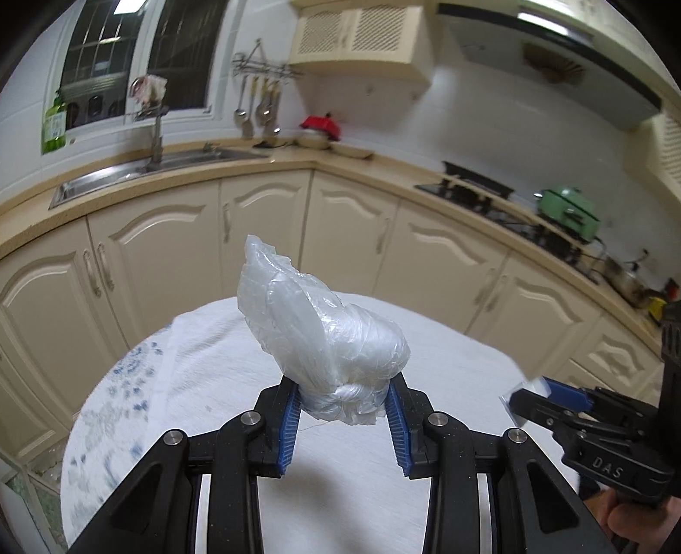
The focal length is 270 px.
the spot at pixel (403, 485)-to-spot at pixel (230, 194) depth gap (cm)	56.8
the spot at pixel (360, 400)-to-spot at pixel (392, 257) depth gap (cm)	71.2
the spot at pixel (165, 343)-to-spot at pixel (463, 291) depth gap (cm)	51.3
